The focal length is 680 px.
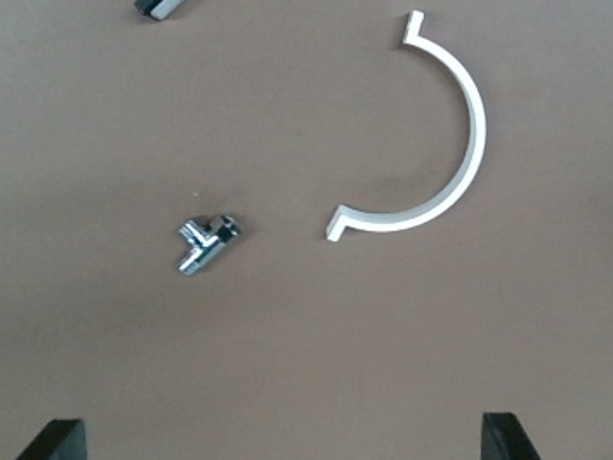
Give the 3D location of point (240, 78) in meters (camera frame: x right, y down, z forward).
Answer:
(-0.053, -0.123, 0.540)

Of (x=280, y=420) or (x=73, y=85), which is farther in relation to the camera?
(x=280, y=420)

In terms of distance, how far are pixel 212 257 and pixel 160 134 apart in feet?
0.368

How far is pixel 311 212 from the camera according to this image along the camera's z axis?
0.569 metres

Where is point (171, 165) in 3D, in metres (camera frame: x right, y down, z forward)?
(-0.112, -0.054, 0.561)

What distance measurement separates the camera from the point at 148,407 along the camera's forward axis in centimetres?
62.1

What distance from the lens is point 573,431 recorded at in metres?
0.622

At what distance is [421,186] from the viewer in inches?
22.11

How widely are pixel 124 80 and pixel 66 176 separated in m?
0.095

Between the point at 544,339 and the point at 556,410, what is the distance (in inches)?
2.81

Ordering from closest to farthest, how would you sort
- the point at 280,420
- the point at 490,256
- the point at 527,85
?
the point at 527,85, the point at 490,256, the point at 280,420

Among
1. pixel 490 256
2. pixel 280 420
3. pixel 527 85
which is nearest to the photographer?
pixel 527 85

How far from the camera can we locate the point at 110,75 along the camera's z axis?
542mm

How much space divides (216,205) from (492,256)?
0.239m

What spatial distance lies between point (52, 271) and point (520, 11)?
1.465 ft

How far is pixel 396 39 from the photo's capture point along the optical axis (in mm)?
529

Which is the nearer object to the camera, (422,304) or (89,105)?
(89,105)

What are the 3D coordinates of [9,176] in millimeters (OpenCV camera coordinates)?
(-247, -45, 566)

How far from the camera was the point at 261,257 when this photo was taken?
58.1 centimetres

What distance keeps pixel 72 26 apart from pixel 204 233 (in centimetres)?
19.6

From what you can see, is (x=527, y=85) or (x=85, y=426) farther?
(x=85, y=426)

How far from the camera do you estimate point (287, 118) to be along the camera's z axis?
54.8cm

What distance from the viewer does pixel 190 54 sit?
21.11 inches
